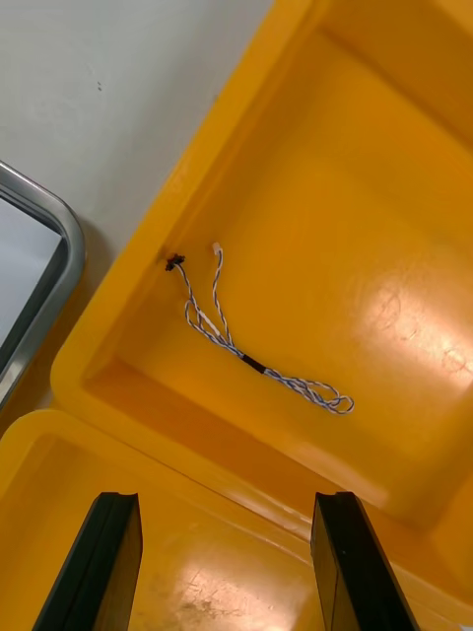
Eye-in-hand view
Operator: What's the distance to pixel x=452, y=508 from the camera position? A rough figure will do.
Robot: about 32 centimetres
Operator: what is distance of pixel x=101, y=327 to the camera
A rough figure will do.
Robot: about 21 centimetres
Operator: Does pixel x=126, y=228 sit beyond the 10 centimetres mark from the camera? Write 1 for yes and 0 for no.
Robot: 1
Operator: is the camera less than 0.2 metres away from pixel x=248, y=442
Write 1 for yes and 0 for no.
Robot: 0
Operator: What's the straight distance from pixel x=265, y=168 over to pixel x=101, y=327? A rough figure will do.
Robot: about 16 centimetres
